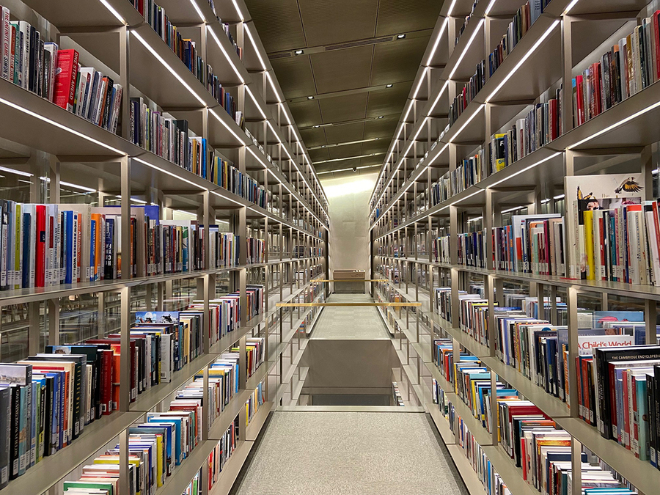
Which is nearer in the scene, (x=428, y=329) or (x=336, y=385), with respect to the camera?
(x=428, y=329)

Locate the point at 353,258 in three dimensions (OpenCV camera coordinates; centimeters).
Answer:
(92, 42, 1580)

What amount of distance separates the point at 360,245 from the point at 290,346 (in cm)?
1051

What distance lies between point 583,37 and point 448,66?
1.82m

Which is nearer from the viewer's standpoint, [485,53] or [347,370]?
[485,53]

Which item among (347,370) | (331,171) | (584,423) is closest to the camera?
(584,423)

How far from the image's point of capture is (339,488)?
2.78 meters

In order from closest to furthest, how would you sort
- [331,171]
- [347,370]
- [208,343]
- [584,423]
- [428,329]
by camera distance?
1. [584,423]
2. [208,343]
3. [428,329]
4. [347,370]
5. [331,171]

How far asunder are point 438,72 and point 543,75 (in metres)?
2.81

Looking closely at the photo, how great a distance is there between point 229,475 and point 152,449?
108 cm

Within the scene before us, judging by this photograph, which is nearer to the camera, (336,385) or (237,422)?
(237,422)

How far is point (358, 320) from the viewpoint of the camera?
894 centimetres

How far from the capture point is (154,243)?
1821 mm

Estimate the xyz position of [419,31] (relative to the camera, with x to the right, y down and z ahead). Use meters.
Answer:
(1.11, -2.69, 5.10)

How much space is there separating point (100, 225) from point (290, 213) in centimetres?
539

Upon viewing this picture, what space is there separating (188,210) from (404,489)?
8.56ft

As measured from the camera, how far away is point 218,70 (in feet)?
10.7

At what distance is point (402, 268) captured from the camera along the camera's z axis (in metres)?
7.37

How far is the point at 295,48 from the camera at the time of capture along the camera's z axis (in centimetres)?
497

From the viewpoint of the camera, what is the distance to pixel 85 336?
6.37 ft

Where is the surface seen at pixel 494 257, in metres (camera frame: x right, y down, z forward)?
(0.95, 0.06, 2.37)

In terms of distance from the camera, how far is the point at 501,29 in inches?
102

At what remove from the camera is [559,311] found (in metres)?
2.50
